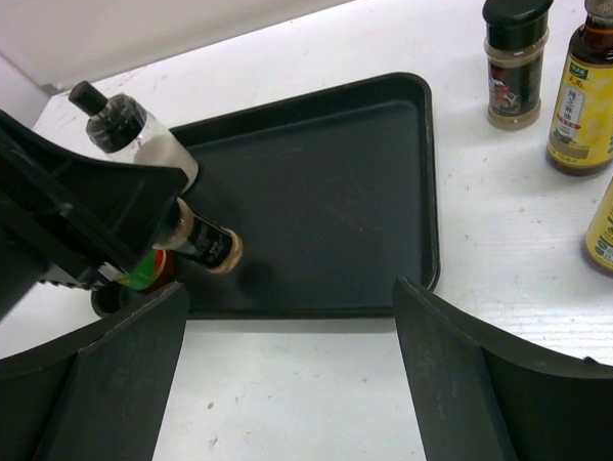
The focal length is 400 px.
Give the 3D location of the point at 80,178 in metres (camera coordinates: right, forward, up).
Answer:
(-0.122, 0.214, 0.028)

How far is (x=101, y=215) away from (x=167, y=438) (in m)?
0.203

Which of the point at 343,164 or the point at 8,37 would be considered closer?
the point at 343,164

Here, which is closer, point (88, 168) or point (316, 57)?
point (88, 168)

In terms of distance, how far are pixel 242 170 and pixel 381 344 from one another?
0.800 feet

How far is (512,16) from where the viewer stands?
0.257 m

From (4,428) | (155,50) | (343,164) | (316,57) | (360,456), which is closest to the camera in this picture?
(4,428)

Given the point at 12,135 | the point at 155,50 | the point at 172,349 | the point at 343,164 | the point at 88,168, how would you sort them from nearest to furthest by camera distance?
1. the point at 172,349
2. the point at 12,135
3. the point at 88,168
4. the point at 343,164
5. the point at 155,50

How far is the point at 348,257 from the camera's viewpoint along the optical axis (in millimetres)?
336

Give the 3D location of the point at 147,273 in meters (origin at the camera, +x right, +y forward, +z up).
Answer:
(-0.152, 0.382, -0.041)

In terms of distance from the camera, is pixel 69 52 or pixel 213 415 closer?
pixel 213 415

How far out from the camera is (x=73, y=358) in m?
0.079

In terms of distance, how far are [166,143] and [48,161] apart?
23.0 cm

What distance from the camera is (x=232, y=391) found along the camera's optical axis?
31.9 centimetres

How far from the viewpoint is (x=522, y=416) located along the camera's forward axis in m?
0.060

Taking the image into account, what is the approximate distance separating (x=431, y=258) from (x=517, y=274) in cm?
6.0

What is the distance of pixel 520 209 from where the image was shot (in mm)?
300

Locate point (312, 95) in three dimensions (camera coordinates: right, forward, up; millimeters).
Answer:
(6, 419, 139)

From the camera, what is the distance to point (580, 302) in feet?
0.838

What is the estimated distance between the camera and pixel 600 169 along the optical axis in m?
0.284

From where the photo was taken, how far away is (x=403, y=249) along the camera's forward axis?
1.050 ft

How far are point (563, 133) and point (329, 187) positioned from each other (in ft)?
0.620
